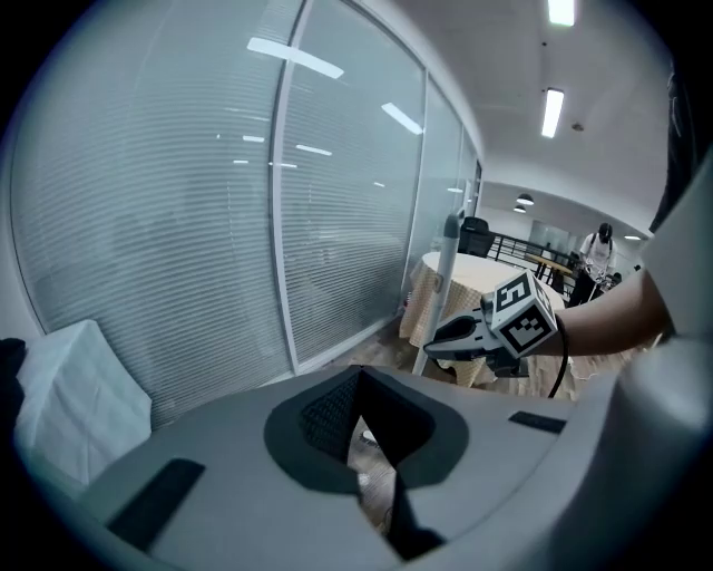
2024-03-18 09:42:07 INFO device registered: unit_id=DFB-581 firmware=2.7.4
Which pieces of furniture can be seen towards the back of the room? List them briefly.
tables and a black chair
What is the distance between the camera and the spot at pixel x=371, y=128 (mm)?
720 millimeters, roughly.
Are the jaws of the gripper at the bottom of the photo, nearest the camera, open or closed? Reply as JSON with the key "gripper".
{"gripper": "open"}
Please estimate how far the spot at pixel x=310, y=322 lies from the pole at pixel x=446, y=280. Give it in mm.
Around 861 millimeters, point to point.
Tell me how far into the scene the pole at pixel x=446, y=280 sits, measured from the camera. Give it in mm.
It's about 220 millimeters away.
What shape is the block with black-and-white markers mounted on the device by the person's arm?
a cube
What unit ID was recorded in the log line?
DFB-581
